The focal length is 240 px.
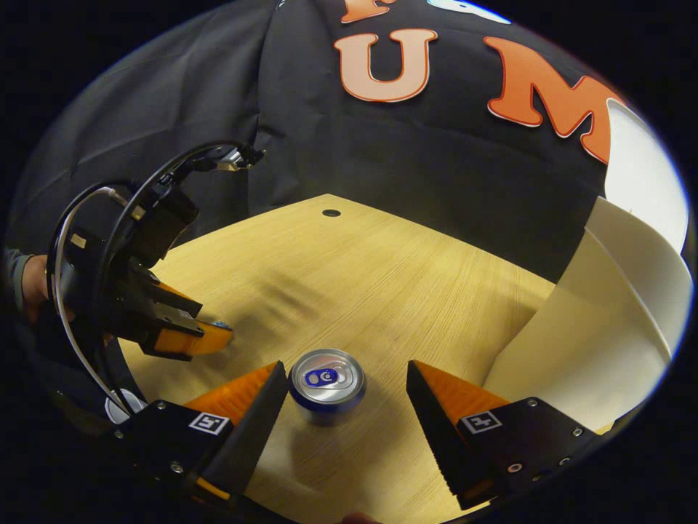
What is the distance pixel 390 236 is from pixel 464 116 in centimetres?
41.3

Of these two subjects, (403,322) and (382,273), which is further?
(382,273)

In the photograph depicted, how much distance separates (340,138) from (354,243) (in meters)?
0.417

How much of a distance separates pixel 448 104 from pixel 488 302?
0.534 m

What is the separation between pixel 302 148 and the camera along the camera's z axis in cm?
67.4

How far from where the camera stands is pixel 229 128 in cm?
57.9

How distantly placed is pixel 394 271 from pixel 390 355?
0.214 m

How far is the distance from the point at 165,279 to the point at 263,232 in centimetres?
26.3

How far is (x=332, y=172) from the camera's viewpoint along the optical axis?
720 mm

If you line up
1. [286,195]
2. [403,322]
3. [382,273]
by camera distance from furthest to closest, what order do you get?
1. [286,195]
2. [382,273]
3. [403,322]

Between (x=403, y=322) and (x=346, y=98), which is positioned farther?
(x=346, y=98)

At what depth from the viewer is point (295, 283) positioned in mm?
392

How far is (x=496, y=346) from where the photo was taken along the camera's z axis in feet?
0.981

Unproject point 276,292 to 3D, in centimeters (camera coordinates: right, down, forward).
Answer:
(-11.8, 5.6, 36.5)

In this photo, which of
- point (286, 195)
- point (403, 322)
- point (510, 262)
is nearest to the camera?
point (403, 322)

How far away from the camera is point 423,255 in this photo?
52.2 cm

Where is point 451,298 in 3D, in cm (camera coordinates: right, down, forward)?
(18.8, 7.5, 39.5)

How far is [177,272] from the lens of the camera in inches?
14.31

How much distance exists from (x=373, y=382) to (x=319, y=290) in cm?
19.6

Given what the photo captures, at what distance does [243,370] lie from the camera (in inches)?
9.19

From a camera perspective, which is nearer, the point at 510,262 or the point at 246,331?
the point at 246,331

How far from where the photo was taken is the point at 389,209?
0.734 metres

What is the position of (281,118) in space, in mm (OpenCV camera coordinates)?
(-217, -540, 609)
